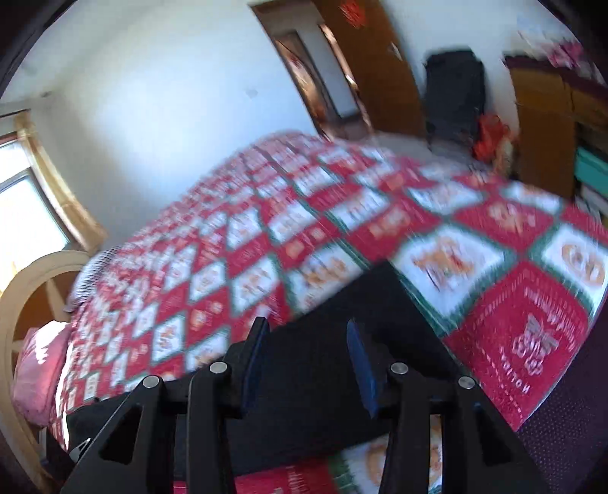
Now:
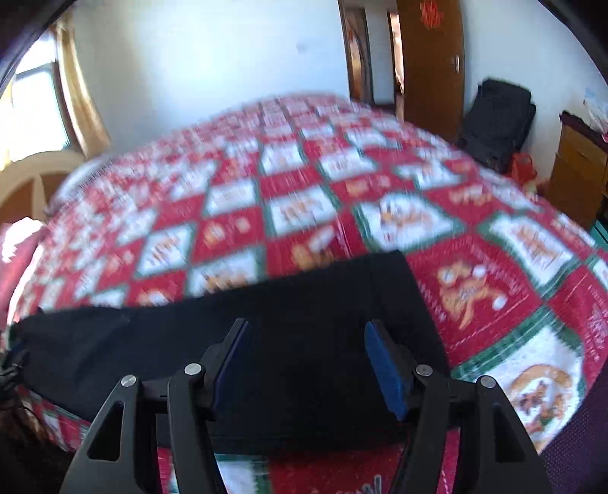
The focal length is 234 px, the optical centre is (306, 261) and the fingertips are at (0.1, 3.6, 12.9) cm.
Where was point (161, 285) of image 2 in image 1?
[169, 368]
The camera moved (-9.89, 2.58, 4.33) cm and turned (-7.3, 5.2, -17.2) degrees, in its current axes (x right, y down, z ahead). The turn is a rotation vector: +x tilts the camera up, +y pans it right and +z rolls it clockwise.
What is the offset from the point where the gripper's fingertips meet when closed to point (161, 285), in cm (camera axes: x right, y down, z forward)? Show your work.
In image 1: (169, 368)
Lens distortion: too large to triangulate
Depth: about 23.5 cm
Right of the camera: about -17.0 cm
Down from the camera: about 2.9 cm
From the fingertips = (right, down, depth) - fingertips = (-17.0, 2.9, 23.5) - (0.1, 3.6, 12.9) = (-17.1, -0.7, 10.6) cm
Between the fingers? no
